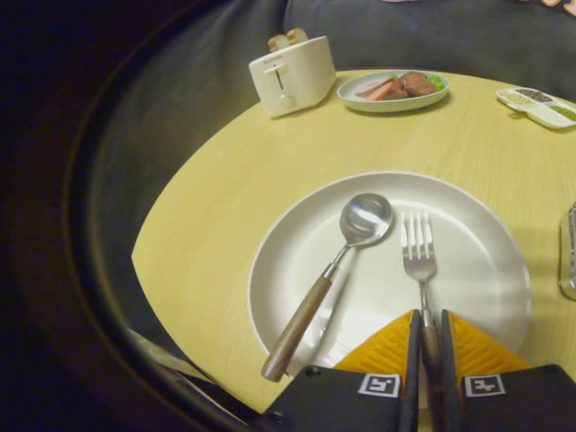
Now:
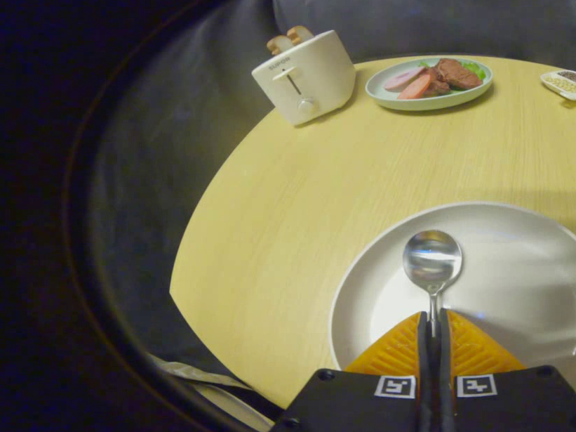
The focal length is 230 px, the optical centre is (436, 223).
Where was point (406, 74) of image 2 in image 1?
[375, 83]
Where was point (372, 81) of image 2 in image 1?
[346, 85]
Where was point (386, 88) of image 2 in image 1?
[356, 93]
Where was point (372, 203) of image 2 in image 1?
[317, 183]
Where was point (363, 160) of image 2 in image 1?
[318, 149]
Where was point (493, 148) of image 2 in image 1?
[432, 146]
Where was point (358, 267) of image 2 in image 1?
[290, 226]
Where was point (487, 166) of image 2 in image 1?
[423, 159]
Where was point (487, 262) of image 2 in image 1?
[404, 233]
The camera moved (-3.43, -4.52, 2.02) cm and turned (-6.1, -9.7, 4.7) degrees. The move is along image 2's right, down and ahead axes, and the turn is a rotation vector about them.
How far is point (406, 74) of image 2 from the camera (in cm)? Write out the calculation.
In image 1: (375, 83)
Lens distortion: too large to triangulate
Depth ≈ 33.2 cm
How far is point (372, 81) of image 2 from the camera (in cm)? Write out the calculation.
In image 1: (346, 85)
Lens distortion: too large to triangulate
Depth ≈ 32.5 cm
